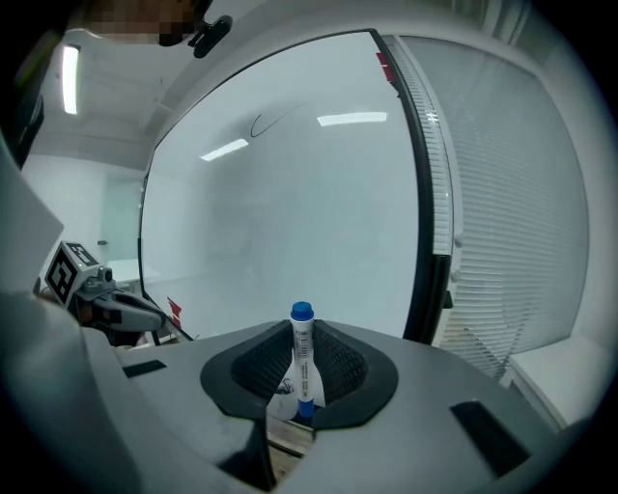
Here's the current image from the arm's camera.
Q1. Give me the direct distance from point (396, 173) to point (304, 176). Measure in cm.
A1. About 12.5 cm.

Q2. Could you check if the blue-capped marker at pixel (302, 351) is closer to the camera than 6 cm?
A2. no

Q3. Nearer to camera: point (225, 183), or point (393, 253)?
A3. Should be point (393, 253).

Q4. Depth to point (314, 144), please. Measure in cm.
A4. Close to 19.4 cm.

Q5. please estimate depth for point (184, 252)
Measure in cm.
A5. The camera is 33.0 cm from point (184, 252).

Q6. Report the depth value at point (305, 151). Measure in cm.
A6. Close to 20.0 cm.

